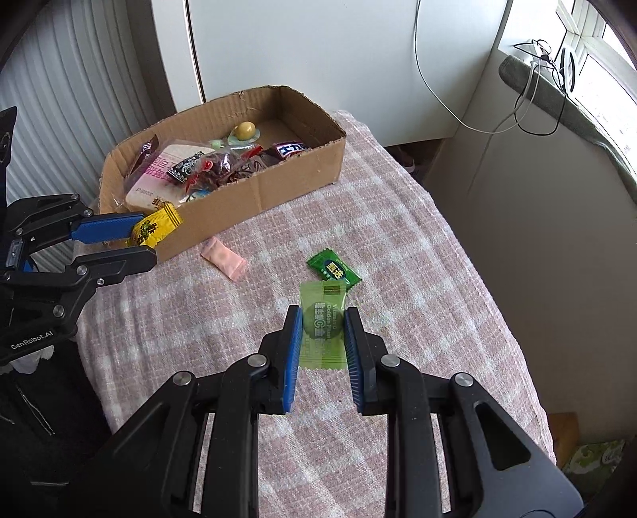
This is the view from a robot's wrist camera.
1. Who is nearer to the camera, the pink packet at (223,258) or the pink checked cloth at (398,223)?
It looks like the pink packet is nearer.
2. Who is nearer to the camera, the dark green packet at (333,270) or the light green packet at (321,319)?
It looks like the light green packet is nearer.
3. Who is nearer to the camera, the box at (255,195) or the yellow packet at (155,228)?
It looks like the yellow packet is nearer.
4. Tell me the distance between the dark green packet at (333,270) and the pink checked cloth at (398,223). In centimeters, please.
Somewhere around 9.2 centimeters.
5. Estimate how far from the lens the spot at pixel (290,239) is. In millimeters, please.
Roughly 234 millimeters.
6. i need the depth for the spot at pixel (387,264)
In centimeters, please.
Depth: 22.5 centimeters.
